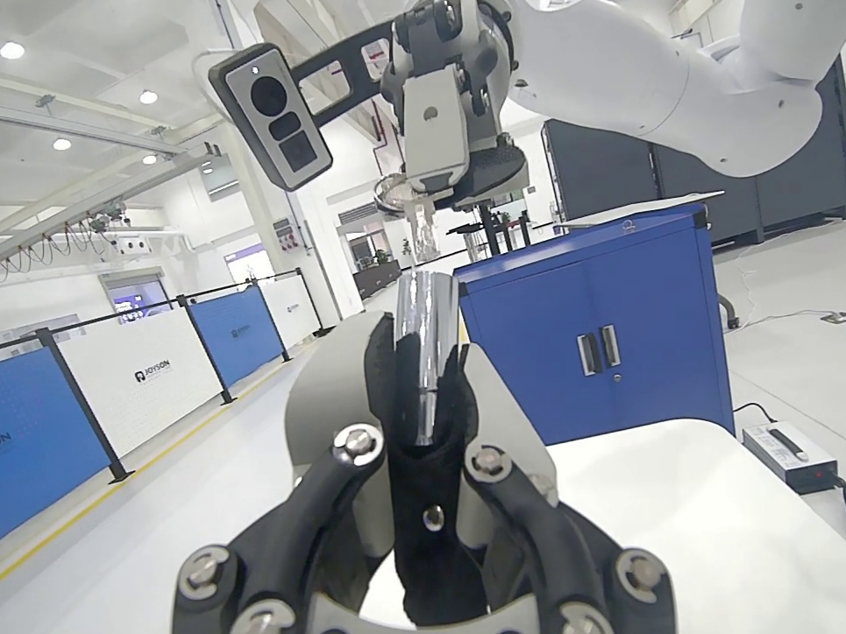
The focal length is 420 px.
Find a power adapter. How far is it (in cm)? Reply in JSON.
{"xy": [781, 446], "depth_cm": 118.3}
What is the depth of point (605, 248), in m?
1.011
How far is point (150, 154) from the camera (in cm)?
539.6
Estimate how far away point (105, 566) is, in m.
1.884
